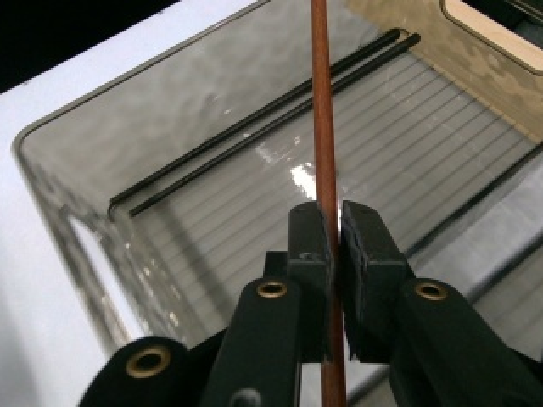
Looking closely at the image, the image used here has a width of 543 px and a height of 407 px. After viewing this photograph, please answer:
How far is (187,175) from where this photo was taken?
0.242 m

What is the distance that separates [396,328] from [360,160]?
0.566 ft

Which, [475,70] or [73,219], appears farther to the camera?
[475,70]

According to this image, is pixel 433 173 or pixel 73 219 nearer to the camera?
pixel 73 219

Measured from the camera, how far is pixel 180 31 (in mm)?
315

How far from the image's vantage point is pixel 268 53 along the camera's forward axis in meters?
0.232

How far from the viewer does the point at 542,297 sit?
0.593 ft

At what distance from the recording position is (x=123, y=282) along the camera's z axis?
0.181 m

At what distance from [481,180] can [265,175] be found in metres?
0.132

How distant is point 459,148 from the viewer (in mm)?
226

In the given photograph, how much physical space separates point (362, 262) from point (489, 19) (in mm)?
223

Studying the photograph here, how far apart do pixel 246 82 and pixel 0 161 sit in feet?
0.626

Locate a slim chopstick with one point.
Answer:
(321, 102)

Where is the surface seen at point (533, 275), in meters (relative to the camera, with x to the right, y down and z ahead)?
(0.139, 0.038, 0.186)

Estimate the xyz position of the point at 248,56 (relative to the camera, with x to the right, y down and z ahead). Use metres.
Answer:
(-0.014, -0.089, 0.225)

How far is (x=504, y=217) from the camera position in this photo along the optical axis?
202mm

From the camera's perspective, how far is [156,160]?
241mm
